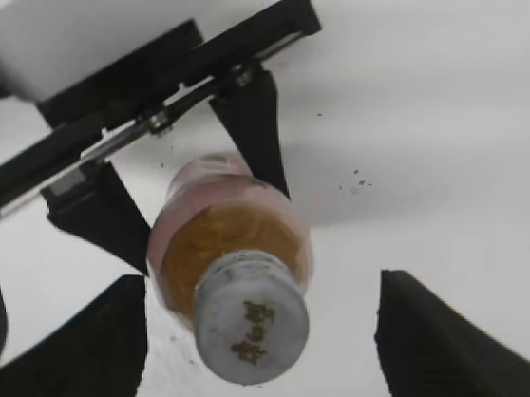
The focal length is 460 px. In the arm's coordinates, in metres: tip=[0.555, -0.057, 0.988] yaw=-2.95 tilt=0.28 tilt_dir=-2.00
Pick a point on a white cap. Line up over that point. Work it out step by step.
White cap: pixel (251, 324)
Spot straight below the gripper: (266, 307)
Offset right in the image ≈ -0.005 m
Offset up in the image ≈ -0.003 m
Image right, in the arm's axes = (cos(yaw), sin(yaw)) = (cos(-2.95), sin(-2.95)) = (-0.982, -0.190)
Image up, in the arm's axes = (-sin(yaw), cos(yaw)) = (0.190, -0.982)
Move = offset right × image right + offset up × image up = -0.005 × (-0.982, -0.190) + (-0.003) × (0.190, -0.982) = (0.004, 0.004) m
Target = tip + move = (0.555, -0.057) + (0.004, 0.004) = (0.559, -0.053) m
Distance to move = √(0.004² + 0.004²) = 0.006 m
Already lined up (within 0.02 m)? 0.006 < 0.02, so yes
